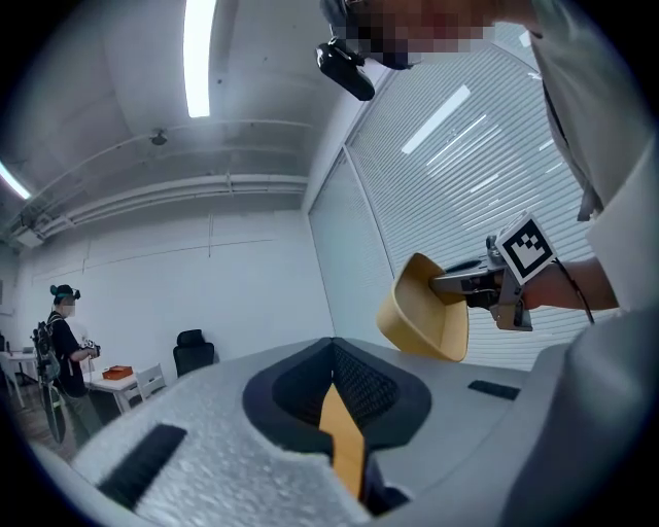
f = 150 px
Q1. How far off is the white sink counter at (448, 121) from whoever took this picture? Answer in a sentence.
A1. I can't tell, because I don't see any white sink counter.

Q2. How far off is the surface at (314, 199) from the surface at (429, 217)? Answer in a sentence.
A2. The distance is about 4.6 feet.

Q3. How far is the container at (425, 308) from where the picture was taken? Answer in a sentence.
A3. The depth is 0.7 feet.

